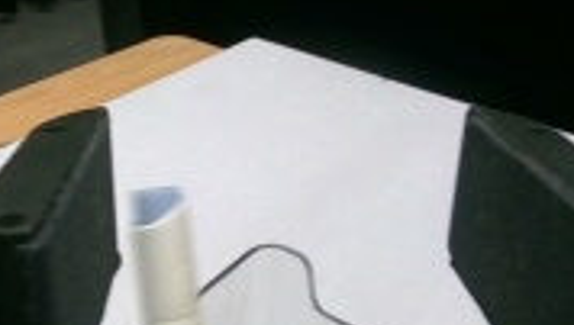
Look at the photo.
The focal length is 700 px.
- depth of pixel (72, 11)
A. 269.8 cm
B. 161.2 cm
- A. 269.8 cm
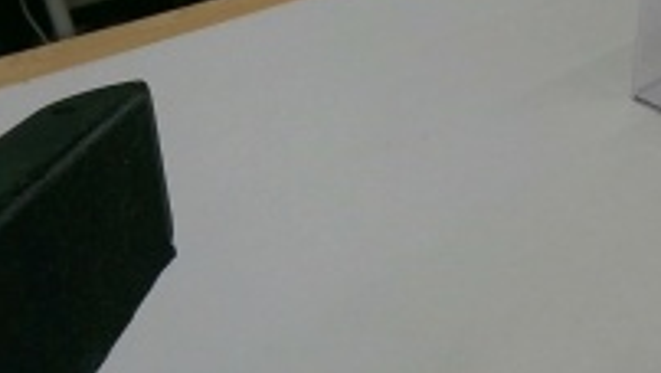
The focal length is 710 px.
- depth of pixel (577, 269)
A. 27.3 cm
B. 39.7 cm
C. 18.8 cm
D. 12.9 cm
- A. 27.3 cm
